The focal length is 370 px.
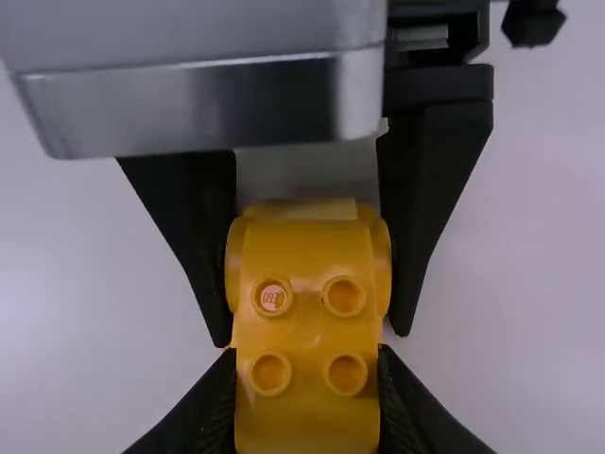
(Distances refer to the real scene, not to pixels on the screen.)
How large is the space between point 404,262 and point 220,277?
0.187 feet

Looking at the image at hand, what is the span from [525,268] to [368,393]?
10.0 centimetres

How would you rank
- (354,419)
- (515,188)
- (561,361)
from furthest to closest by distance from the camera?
(515,188) → (561,361) → (354,419)

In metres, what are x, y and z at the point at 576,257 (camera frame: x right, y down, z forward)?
(0.109, 0.011, 0.146)

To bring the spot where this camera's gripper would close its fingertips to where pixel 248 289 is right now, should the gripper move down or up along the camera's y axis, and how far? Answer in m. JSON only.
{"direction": "up", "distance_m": 0.021}

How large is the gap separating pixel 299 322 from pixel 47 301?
122 millimetres

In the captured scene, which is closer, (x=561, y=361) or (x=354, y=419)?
(x=354, y=419)

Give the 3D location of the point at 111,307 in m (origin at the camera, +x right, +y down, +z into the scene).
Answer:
(-0.077, 0.031, 0.147)

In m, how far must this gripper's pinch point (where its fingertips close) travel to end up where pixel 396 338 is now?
0.06

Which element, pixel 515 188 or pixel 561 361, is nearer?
pixel 561 361

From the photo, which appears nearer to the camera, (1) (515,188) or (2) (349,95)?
(2) (349,95)

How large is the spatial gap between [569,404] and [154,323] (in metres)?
0.15

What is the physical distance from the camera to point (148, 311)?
0.480 ft

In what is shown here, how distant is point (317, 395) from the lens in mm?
82

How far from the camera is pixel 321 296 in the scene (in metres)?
0.09

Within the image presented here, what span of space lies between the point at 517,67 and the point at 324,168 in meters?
0.11

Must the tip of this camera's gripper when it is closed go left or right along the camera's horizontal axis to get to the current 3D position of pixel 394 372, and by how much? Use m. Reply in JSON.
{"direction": "right", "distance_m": 0.018}

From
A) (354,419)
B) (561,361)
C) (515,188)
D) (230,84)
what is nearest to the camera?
(230,84)

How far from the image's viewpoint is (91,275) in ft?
0.50

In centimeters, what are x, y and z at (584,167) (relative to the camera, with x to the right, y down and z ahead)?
(12.2, -2.8, 16.0)

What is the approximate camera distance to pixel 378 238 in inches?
4.22

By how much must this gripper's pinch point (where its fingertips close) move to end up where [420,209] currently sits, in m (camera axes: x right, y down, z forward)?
(0.031, -0.041, 0.007)

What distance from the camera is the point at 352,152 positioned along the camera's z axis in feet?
0.55

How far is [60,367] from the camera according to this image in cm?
14.0

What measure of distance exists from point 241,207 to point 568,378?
140 millimetres

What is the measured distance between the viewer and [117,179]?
0.17 m

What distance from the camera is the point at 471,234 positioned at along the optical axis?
0.15 meters
